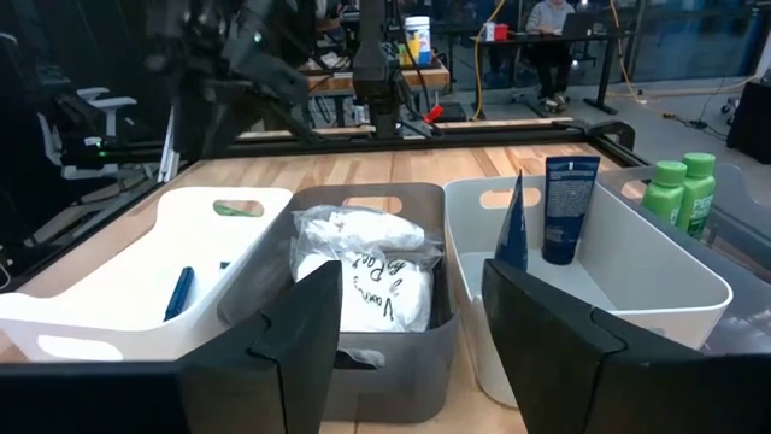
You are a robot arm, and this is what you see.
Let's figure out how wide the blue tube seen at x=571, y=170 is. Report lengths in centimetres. 3.7cm
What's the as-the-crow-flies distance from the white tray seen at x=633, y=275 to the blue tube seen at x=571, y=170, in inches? 3.9in
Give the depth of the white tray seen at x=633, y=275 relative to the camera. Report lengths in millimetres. 297mm
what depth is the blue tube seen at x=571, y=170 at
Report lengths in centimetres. 33.8cm
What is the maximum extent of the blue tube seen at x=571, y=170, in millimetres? 101mm
